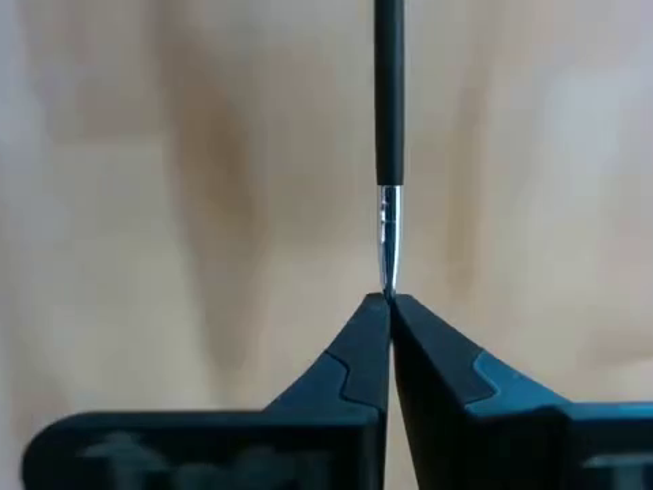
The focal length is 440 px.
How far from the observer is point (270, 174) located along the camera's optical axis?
0.122 meters

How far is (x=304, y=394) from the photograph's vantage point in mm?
61

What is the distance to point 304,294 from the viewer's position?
0.446 ft

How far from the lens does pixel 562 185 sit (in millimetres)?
128

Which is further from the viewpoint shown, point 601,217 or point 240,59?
point 601,217

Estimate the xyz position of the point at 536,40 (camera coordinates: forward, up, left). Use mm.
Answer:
(113, 55, -56)

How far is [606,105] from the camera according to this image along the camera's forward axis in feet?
0.394

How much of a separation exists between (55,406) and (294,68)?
0.420 ft

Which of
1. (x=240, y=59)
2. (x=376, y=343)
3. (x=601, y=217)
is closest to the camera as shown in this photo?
(x=376, y=343)

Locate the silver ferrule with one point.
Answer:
(388,225)

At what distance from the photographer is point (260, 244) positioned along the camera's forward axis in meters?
0.129

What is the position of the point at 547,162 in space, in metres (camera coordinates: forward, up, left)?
(0.125, 0.024, -0.065)

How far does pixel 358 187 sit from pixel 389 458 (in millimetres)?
102

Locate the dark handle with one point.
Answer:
(389, 82)

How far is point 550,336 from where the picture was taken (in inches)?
5.78

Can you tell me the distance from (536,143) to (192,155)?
0.315ft

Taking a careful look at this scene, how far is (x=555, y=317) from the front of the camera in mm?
144

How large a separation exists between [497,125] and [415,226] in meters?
0.036
